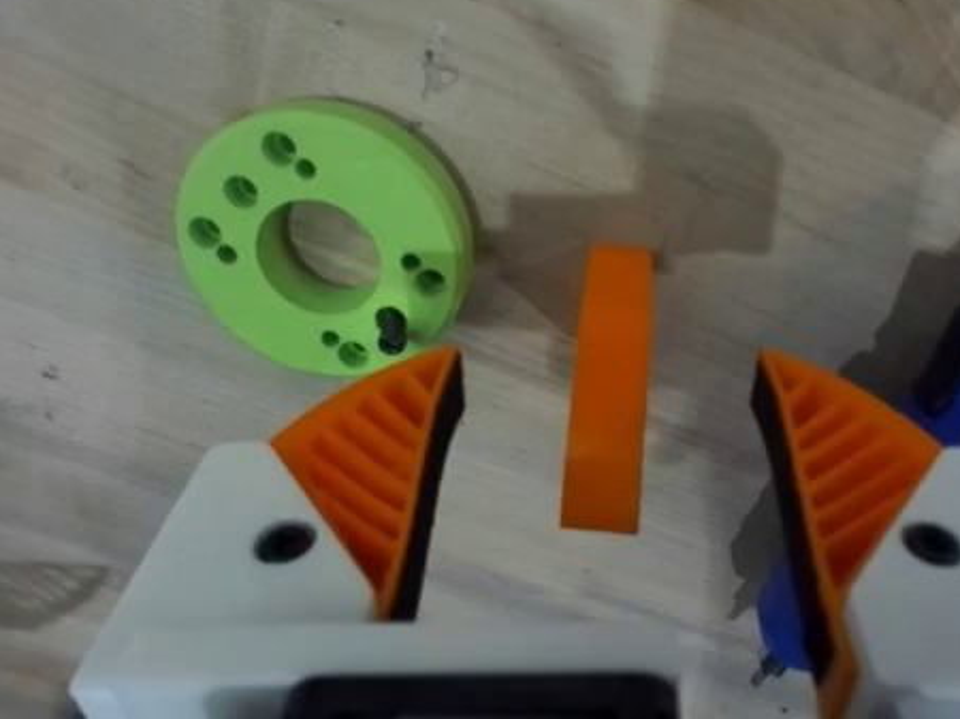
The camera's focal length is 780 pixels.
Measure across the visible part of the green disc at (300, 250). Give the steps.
Physical span ≈ 8.9 cm
Endpoints: (205, 298), (449, 176)
Apparent span = √((449 − 205)² + (298 − 176)²) = 273 px
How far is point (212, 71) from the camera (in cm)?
23.2
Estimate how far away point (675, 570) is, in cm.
32.6
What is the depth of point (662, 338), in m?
0.269
